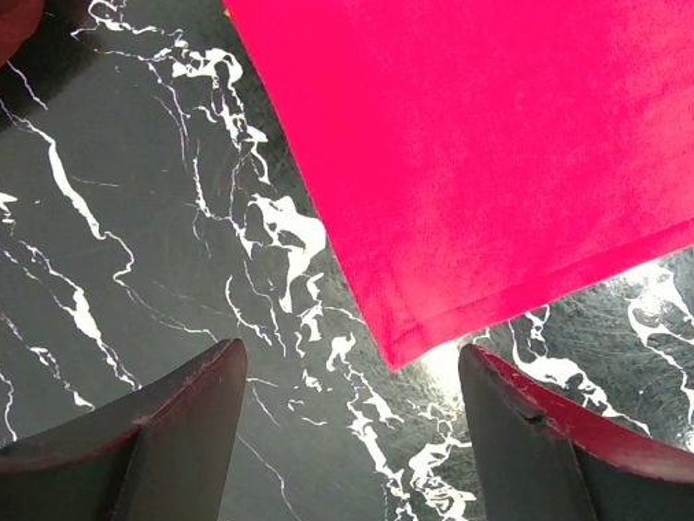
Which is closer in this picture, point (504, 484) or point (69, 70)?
point (504, 484)

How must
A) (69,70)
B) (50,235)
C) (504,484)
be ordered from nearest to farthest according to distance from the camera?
(504,484) < (69,70) < (50,235)

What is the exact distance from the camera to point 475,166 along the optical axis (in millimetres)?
231

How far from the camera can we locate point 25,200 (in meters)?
0.268

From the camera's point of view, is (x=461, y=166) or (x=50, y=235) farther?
(x=50, y=235)

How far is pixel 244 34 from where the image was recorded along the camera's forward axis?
229 mm

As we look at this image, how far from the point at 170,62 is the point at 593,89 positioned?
0.584ft

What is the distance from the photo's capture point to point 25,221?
0.271 m

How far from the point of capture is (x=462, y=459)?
0.902 feet

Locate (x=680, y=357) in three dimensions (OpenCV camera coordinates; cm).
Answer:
(15.6, 4.5, 24.2)

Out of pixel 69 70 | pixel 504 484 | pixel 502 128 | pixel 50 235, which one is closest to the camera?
pixel 504 484

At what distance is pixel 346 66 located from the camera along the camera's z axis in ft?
0.744

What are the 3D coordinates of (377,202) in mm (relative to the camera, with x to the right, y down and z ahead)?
(14, -26, 241)

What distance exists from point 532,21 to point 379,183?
0.088 metres

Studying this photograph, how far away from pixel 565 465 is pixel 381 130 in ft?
0.586

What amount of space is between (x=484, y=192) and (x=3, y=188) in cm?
23.2

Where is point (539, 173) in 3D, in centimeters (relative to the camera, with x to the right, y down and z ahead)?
(8.2, -3.7, 22.8)

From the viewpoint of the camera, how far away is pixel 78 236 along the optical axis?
269 mm

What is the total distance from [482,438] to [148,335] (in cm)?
20.6

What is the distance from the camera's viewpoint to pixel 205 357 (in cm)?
12.8

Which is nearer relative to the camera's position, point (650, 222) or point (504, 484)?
point (504, 484)

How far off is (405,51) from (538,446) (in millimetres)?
179

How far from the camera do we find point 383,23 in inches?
8.69
